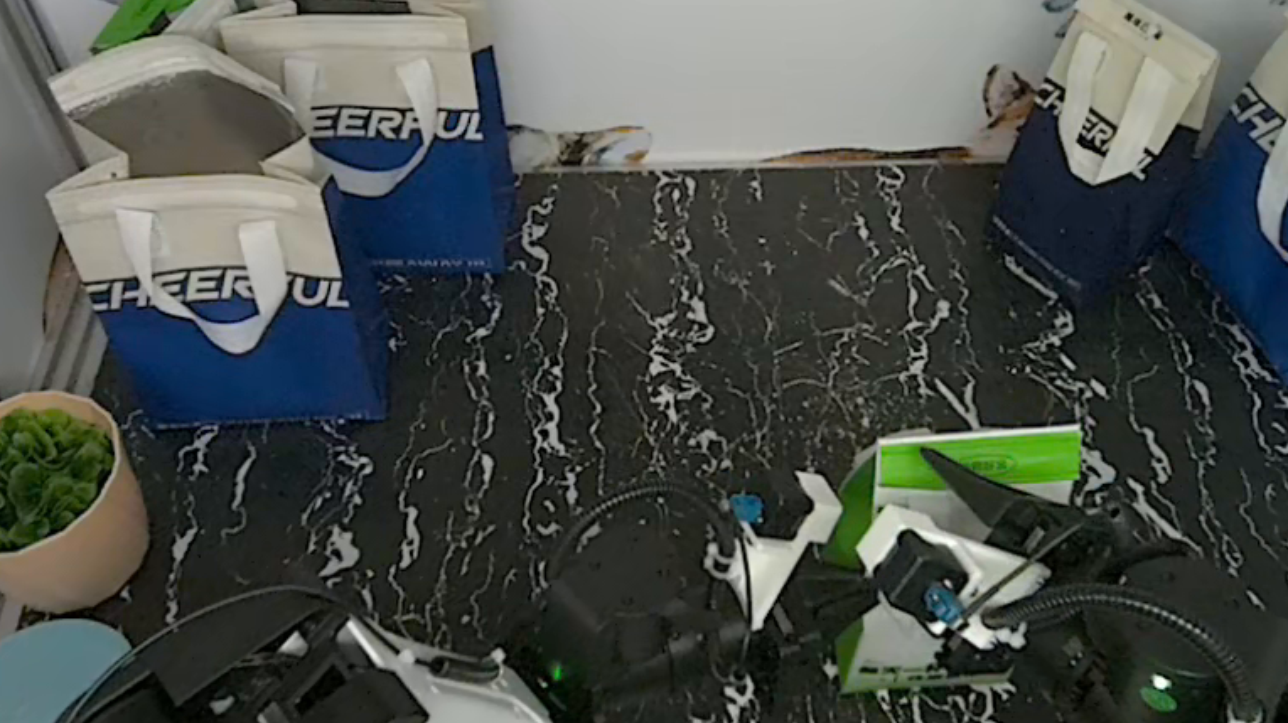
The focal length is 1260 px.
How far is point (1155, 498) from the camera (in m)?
1.006
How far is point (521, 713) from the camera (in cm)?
64.8
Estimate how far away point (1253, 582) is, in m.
0.958
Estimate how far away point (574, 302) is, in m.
1.138
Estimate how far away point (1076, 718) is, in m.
0.608
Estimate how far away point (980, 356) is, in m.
1.096
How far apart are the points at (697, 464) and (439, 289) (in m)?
0.295
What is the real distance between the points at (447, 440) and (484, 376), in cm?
6.7
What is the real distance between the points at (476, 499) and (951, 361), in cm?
42.4
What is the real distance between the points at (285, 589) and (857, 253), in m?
0.759
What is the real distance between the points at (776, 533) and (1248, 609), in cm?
25.9
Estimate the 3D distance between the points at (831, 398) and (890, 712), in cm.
27.1
